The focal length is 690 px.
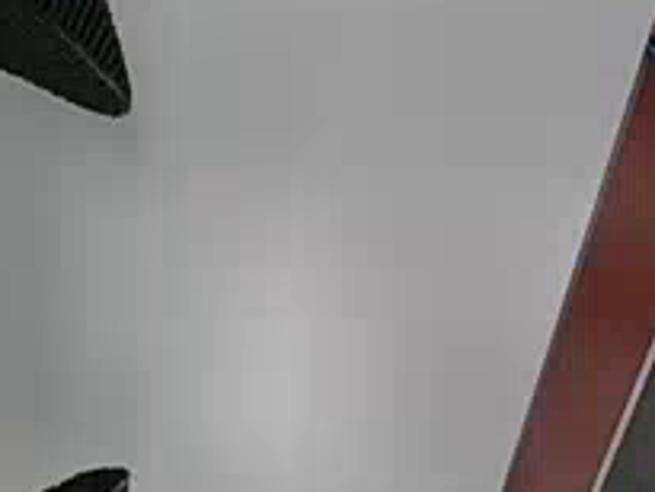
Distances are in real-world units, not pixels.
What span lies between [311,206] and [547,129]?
15.7 cm

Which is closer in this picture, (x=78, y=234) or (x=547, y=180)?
(x=78, y=234)

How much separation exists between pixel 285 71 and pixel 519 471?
2.518 meters

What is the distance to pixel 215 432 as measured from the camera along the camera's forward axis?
0.314m

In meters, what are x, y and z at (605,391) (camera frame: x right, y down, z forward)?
(1.144, 0.597, 2.707)

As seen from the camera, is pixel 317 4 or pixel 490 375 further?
pixel 490 375

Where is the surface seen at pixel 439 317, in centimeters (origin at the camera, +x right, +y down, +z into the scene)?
(6.3, 4.0, 38.2)

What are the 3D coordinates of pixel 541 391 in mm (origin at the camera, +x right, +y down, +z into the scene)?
(754, 511, 2343)

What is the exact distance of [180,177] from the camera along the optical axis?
0.833ft

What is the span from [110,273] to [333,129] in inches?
4.04

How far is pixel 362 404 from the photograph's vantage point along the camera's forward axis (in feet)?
1.221

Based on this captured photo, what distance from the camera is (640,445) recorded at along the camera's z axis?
10.762ft

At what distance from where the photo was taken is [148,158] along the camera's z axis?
243 millimetres

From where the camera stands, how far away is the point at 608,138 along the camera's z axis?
0.414 metres

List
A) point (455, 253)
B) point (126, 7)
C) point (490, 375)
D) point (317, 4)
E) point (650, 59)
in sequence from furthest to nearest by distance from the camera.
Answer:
point (650, 59), point (490, 375), point (455, 253), point (317, 4), point (126, 7)

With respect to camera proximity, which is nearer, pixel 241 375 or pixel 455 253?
pixel 241 375

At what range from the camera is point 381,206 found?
1.048ft

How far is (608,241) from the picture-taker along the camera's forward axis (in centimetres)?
221.5

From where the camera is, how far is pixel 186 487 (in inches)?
12.44

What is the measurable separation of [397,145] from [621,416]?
3016mm

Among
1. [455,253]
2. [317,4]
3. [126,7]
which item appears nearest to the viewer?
[126,7]

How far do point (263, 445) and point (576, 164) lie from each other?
24.1cm

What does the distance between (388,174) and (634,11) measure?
18.5 cm
